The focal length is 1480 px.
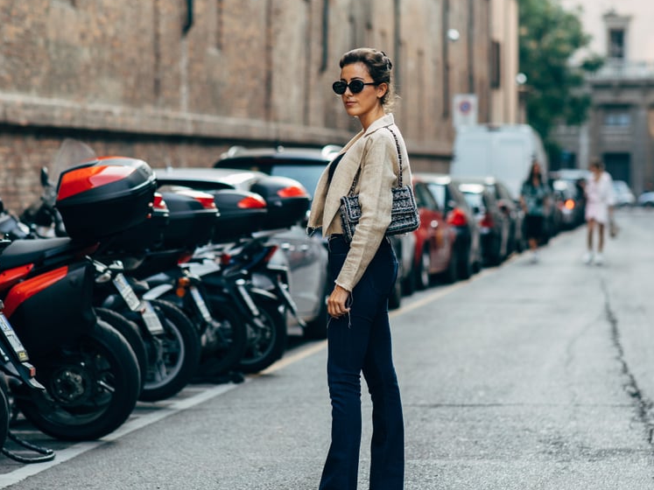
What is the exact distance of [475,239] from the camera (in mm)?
22562

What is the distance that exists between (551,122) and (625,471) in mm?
66800

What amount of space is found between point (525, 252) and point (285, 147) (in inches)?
289

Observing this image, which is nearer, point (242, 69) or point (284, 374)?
point (284, 374)

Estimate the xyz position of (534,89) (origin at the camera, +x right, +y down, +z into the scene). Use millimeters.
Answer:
(9896, -7412, 70623)

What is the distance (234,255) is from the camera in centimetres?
1073

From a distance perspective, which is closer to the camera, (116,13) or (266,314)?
(266,314)

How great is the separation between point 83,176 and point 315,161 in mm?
5700

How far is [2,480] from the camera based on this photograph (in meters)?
6.90

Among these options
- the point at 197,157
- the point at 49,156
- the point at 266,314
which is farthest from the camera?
the point at 197,157

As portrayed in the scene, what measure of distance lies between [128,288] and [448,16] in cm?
4145

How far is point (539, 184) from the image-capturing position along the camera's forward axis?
97.3 feet

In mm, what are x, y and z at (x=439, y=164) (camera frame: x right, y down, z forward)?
(3694, -2620, 48390)

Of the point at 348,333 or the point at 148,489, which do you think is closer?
the point at 348,333

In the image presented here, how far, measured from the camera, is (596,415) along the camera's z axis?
8.76 m

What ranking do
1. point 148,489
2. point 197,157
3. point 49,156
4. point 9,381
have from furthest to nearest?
point 197,157 > point 49,156 > point 9,381 > point 148,489

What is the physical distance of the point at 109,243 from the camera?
8.27 m

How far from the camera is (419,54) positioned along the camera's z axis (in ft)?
146

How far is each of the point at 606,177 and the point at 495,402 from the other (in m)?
18.5

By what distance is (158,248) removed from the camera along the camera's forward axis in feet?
31.4

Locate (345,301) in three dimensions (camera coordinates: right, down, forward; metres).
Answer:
(0.07, 0.21, 5.48)

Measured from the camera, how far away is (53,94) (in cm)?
1798

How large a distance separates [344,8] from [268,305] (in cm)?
2348
